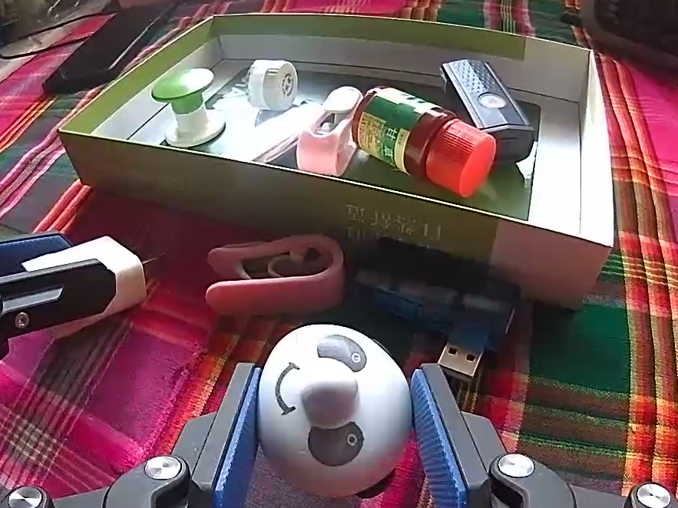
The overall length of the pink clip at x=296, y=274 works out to 4.4 cm.
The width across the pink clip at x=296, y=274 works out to 2.5 cm.
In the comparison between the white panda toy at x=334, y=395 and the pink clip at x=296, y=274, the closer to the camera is the white panda toy.
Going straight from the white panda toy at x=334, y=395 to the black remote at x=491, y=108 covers 15.3 cm.
